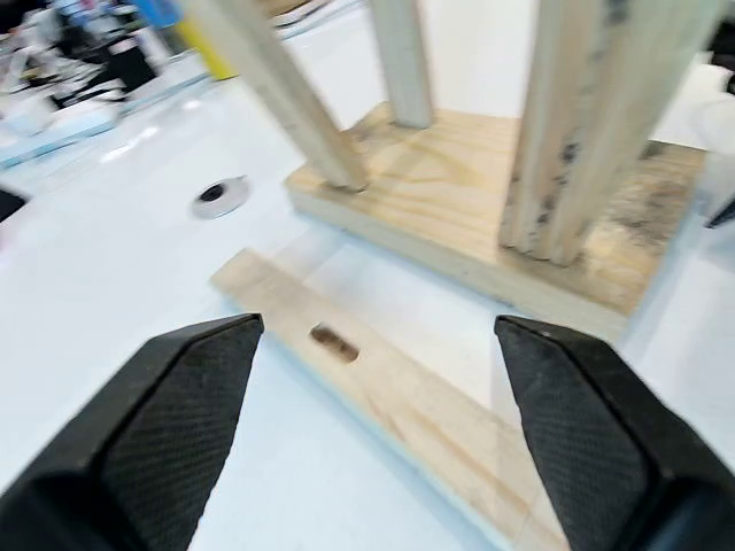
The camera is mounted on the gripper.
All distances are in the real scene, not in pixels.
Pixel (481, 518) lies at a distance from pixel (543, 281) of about 9.8 cm.
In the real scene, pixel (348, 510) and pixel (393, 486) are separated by 2.0 cm, point to point.
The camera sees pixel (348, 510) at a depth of 13.5 cm.
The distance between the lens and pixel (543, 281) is 15.5 cm.
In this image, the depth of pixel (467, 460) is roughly 12.0 cm.
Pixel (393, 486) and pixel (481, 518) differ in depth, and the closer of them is pixel (481, 518).
